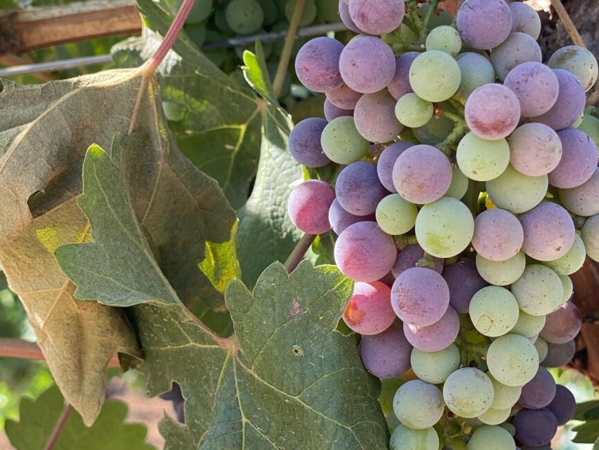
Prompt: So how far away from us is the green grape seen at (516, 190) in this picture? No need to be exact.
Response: approx. 9 inches

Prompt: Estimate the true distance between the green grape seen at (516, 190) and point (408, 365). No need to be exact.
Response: approx. 2 inches

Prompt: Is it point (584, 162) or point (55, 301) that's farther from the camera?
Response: point (55, 301)

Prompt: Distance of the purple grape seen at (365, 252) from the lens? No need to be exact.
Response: approx. 9 inches

